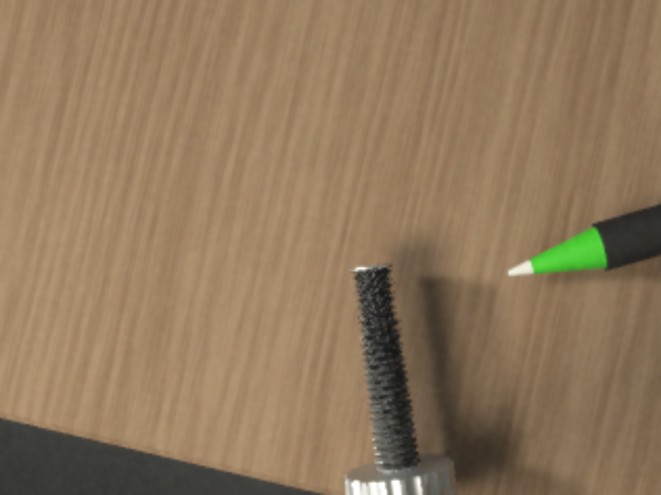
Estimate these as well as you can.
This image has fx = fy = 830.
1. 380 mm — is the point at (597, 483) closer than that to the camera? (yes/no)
yes
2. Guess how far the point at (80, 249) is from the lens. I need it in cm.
20.4 cm
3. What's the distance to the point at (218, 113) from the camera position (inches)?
7.9 in
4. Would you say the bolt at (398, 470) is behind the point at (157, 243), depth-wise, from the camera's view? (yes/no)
no
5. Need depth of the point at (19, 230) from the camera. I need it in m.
0.207 m
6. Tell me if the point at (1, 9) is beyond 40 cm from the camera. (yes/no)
no
